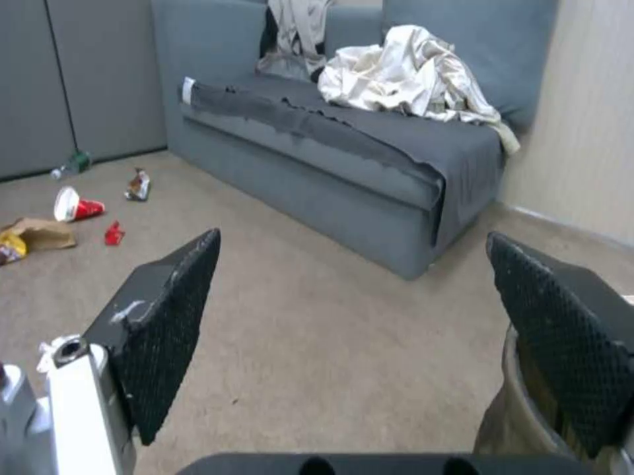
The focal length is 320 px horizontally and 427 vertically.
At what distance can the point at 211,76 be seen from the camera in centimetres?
152.6

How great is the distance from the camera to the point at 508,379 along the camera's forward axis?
1.002ft

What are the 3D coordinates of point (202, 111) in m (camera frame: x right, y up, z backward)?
(-0.458, 0.401, -1.295)

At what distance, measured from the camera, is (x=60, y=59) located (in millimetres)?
1263

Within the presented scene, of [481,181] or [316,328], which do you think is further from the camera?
[481,181]

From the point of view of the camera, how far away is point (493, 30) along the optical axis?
111.1cm

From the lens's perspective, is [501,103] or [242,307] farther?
[501,103]

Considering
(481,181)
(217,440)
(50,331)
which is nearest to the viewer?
(217,440)

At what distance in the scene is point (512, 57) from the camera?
111.0 centimetres

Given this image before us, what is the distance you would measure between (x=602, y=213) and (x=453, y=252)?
24.55 inches

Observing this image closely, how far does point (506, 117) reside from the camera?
1.16 m

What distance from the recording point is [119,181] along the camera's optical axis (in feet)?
4.28

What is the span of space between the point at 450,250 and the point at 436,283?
18.3 cm

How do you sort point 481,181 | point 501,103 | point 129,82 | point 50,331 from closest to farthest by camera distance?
point 50,331, point 481,181, point 501,103, point 129,82

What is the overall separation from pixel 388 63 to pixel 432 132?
12.16 inches

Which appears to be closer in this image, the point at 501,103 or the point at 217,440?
the point at 217,440

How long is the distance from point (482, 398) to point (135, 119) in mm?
1626

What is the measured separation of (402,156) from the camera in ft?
2.58

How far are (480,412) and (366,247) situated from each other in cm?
44.7

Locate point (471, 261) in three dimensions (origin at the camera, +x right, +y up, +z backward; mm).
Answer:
(478, -41, -991)

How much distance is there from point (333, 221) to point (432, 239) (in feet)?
1.08

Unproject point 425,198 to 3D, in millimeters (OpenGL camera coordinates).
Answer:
(259, 80, -762)

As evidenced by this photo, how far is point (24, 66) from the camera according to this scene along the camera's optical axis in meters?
1.20
